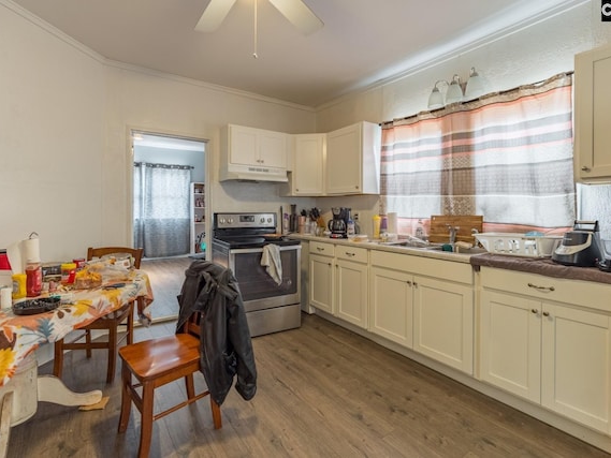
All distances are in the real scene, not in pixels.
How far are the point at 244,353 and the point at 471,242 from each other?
1.98 m

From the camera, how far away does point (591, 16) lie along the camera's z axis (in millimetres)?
2055

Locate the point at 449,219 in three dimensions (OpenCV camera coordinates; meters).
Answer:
(1.25, -0.08, 2.78)

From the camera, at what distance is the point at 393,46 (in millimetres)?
2745

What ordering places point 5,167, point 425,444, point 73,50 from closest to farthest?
point 425,444 < point 5,167 < point 73,50

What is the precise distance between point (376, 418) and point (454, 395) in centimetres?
64

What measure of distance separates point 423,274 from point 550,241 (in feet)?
2.59

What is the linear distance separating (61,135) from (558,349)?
3.73 meters

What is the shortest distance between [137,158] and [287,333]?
19.2 feet

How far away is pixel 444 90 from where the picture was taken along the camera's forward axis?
2.86 m

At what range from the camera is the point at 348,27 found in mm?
2446

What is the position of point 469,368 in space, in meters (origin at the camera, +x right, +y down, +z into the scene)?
(1.09, 0.93, 2.14)

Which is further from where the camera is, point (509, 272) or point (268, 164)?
point (268, 164)

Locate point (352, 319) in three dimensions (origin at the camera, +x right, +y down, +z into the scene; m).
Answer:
(0.45, 0.87, 3.05)

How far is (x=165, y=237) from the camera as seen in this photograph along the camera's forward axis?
23.8 feet

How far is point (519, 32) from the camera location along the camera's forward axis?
7.81 feet

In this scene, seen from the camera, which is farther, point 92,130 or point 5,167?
point 92,130

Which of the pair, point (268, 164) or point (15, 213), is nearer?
point (15, 213)

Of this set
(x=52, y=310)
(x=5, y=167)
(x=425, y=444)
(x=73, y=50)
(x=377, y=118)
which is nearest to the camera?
(x=52, y=310)

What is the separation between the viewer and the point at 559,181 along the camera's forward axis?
2164 mm

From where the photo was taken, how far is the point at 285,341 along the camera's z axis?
2.97m

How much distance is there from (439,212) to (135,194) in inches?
250

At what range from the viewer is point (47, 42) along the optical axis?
7.85 feet
